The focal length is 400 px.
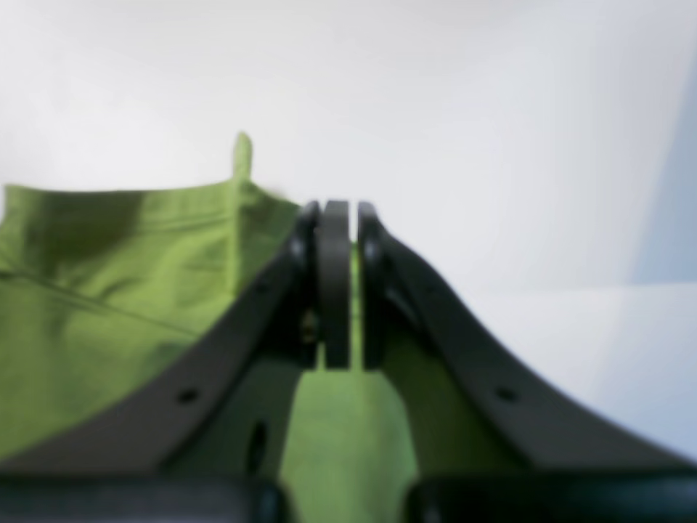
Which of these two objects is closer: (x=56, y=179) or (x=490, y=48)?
(x=56, y=179)

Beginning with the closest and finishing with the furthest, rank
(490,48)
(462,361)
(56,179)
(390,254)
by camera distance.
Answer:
(462,361) < (390,254) < (56,179) < (490,48)

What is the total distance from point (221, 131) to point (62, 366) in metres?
0.123

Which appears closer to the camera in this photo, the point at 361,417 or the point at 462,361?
the point at 462,361

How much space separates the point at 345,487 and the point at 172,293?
0.115 m

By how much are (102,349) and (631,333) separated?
264 mm

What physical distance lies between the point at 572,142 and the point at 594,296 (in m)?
0.092

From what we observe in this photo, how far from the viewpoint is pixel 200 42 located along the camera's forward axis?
0.196 meters

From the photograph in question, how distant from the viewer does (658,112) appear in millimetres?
253

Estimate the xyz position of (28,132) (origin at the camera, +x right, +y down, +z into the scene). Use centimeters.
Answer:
(-13.9, -5.6, 17.3)

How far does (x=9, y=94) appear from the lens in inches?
6.82

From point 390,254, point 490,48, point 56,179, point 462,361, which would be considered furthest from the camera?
point 490,48

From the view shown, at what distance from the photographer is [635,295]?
0.732 feet

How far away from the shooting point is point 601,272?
221mm

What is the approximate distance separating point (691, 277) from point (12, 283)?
0.347 meters

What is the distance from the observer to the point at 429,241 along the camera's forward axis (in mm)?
205

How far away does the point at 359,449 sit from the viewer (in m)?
0.180

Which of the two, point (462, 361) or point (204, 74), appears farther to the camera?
point (204, 74)

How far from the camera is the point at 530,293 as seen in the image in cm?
21.0

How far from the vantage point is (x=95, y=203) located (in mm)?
171

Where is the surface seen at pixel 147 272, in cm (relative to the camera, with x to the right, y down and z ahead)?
(-8.8, 0.5, 17.3)

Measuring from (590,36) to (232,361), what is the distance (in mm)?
306

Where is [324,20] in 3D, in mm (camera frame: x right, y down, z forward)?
(-13, -130, 214)
